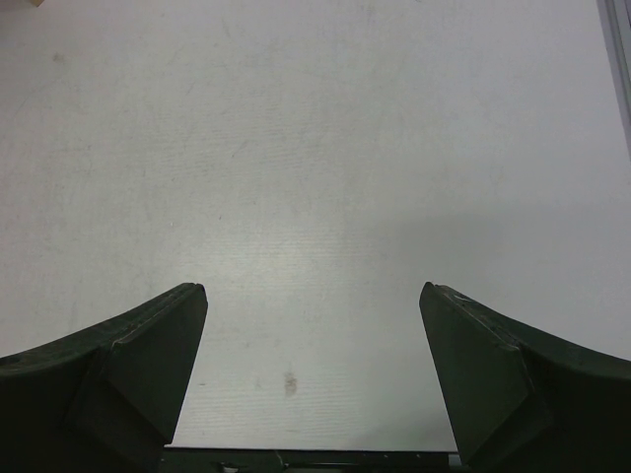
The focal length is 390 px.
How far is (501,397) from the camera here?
8.7 cm

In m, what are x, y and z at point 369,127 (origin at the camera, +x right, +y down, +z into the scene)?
(0.058, -0.112, 0.402)

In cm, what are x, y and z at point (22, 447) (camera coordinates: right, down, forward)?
(-4.7, 3.4, 6.2)

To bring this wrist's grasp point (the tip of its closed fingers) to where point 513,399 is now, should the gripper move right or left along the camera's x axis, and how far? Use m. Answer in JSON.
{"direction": "right", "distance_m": 0.045}

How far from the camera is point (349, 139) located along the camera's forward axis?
402 millimetres

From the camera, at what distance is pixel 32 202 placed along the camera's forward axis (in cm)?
43.8

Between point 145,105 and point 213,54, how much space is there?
98mm

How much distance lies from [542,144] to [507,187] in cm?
5.7

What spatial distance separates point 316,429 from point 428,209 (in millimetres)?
230

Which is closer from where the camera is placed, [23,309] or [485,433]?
[485,433]

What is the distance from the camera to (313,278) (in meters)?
0.378

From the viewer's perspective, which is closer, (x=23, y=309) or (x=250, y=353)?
(x=250, y=353)

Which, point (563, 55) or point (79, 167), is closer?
point (563, 55)

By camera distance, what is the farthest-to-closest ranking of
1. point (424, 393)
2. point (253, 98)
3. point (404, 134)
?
point (253, 98)
point (404, 134)
point (424, 393)

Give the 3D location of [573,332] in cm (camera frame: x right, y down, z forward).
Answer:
(22.9, 8.6, 33.8)

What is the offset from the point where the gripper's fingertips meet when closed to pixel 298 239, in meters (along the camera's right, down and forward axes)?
(-0.012, -0.014, 0.239)

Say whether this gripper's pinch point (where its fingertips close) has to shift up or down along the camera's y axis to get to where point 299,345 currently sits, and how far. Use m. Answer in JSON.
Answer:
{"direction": "down", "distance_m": 0.085}

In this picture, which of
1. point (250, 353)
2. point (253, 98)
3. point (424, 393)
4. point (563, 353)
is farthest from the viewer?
point (253, 98)

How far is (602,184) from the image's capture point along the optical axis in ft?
1.181

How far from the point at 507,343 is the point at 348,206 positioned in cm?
30.8

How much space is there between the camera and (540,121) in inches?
14.96

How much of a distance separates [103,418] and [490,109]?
415 millimetres

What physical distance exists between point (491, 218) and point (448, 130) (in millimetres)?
98

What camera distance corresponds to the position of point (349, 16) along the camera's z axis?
0.433 meters

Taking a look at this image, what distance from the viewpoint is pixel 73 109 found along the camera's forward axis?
1.495 feet

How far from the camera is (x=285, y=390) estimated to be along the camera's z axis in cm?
36.0

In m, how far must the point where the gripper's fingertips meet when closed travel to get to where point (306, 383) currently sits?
0.241
